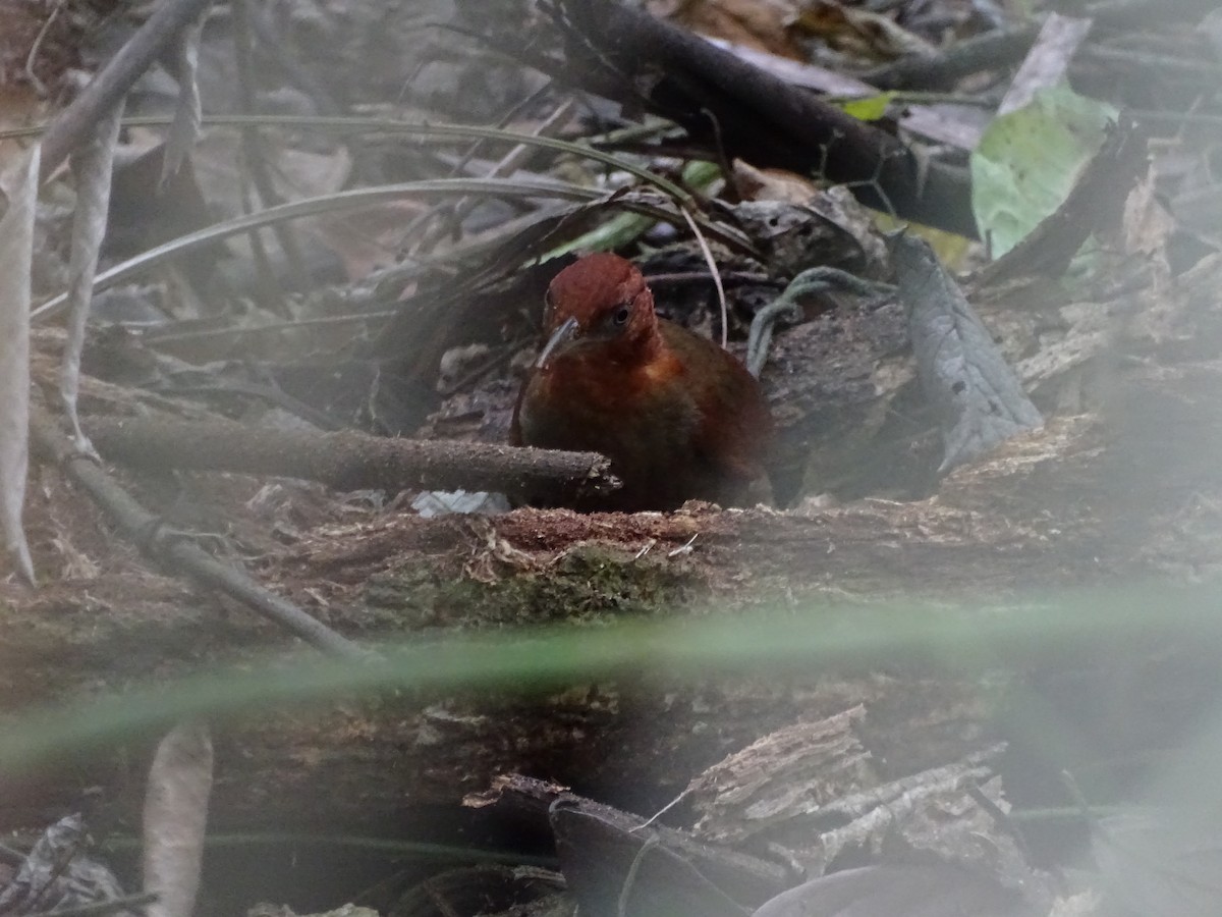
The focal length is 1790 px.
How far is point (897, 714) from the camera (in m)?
0.44
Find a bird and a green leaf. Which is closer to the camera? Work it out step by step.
Bird: at (642, 395), depth ≈ 62.7 cm
Green leaf: at (1033, 161), depth ≈ 70.1 cm
Comparison: 62.7 < 70.1
Closer to the camera: bird
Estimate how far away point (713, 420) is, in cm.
61.9
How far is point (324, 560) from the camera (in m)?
0.45
